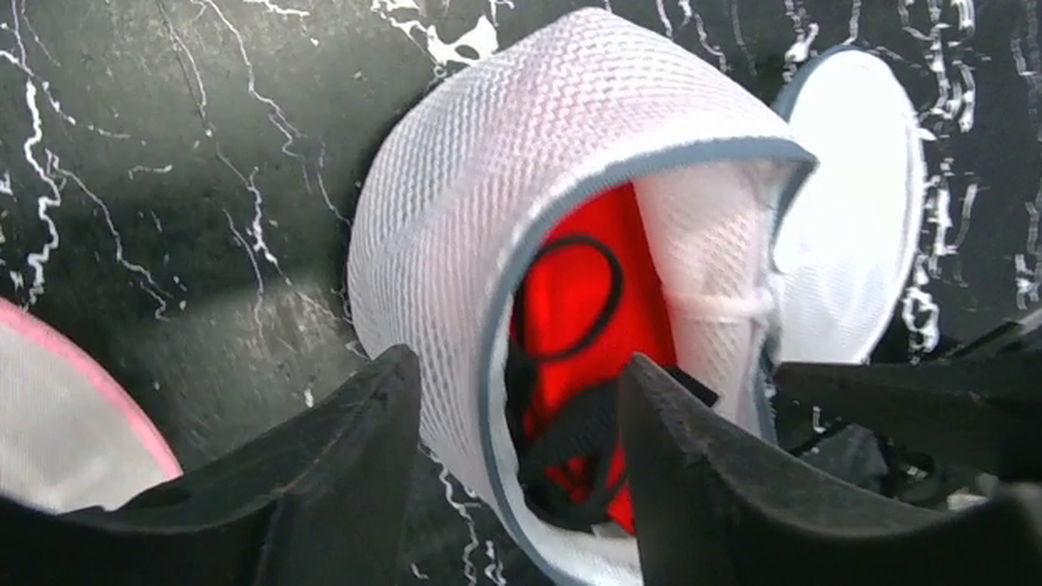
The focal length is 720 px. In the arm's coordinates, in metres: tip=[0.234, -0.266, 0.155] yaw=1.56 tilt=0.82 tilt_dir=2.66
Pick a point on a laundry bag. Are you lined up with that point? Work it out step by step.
Laundry bag: at (591, 111)
Where the gripper would land if lowered vertically: (466, 331)
Offset right in the picture: about 0.036 m
Offset up in the picture: about 0.053 m
Picture right, in the arm's axes = (cos(yaw), sin(yaw)) = (cos(1.56), sin(1.56)) = (0.011, 1.000)
Picture up, in the arm's axes = (-sin(yaw), cos(yaw)) = (-1.000, 0.011)
Move = offset right * picture right + offset up * picture up = 0.036 * (0.011, 1.000) + 0.053 * (-1.000, 0.011) = (-0.053, 0.037) m
Goal = tip + move = (0.234, -0.266) + (-0.053, 0.037) = (0.181, -0.229) m
Length of the move = sqrt((-0.053)^2 + 0.037^2) = 0.065 m
Lined up (within 0.02 m)? 0.065 >= 0.02, so no
